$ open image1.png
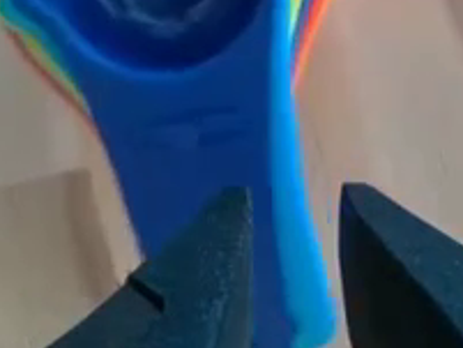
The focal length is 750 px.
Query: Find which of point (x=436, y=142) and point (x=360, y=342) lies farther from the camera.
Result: Probably point (x=436, y=142).
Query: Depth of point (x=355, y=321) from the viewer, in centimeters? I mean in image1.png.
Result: I'd estimate 9.7 cm.
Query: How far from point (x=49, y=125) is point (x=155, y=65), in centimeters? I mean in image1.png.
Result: Looks like 8.8 cm.
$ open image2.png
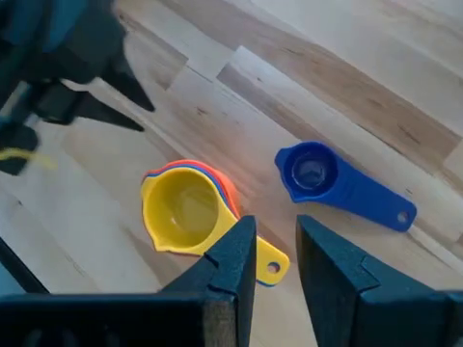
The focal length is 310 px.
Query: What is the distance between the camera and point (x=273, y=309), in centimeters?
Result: I'd estimate 30.3 cm.
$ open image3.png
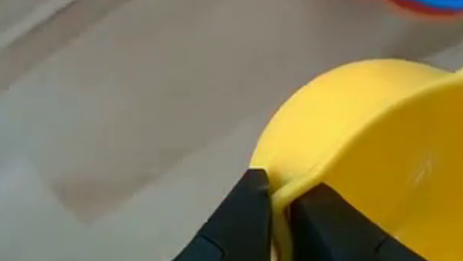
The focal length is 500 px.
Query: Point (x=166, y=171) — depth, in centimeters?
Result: Its depth is about 24.2 cm.
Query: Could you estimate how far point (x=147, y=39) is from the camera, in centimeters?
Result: About 21.8 cm.
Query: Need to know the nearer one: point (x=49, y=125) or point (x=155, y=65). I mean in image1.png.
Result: Point (x=155, y=65) is closer.
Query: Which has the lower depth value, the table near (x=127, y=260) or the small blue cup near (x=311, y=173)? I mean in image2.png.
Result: The closer one is the small blue cup.
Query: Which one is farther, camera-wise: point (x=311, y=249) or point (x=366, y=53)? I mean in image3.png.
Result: Point (x=366, y=53).
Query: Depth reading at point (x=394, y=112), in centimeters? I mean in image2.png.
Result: Depth: 28.4 cm.
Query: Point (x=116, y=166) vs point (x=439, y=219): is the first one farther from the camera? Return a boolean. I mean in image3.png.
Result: True
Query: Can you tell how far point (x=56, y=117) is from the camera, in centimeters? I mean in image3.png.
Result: About 22.0 cm.
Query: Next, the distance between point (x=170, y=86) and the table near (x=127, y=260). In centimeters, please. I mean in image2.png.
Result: That's roughly 20.0 cm.
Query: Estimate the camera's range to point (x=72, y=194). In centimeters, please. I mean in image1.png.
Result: Its depth is about 24.6 cm.
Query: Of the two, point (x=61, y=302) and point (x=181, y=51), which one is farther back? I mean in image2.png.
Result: Probably point (x=181, y=51).
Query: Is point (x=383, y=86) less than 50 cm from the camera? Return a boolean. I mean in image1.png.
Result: True
